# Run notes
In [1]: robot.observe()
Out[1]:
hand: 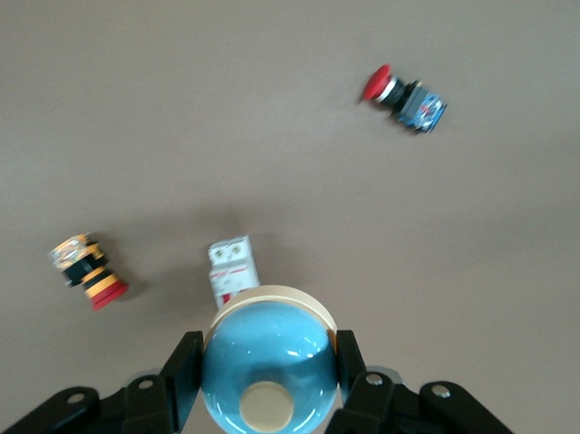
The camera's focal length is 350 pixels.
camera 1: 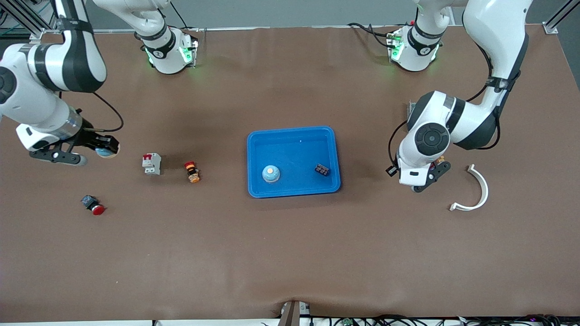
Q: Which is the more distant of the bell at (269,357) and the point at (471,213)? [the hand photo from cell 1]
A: The point at (471,213).
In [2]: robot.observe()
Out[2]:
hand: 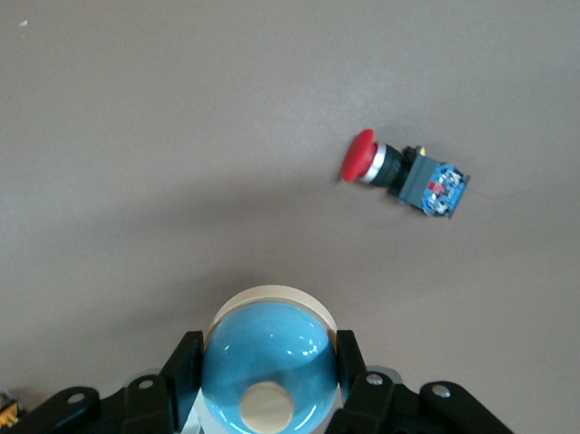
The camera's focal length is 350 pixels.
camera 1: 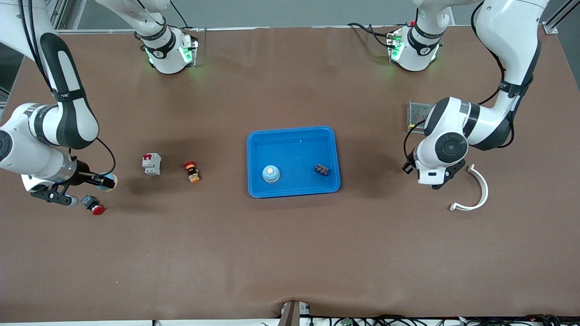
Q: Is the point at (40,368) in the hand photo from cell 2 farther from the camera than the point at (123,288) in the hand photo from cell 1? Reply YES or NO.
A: NO.
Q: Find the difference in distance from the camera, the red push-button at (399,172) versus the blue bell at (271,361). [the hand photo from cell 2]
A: 10 cm.
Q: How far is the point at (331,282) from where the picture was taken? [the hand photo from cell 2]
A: 27 cm.
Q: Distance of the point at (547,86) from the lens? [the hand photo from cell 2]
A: 25 cm.
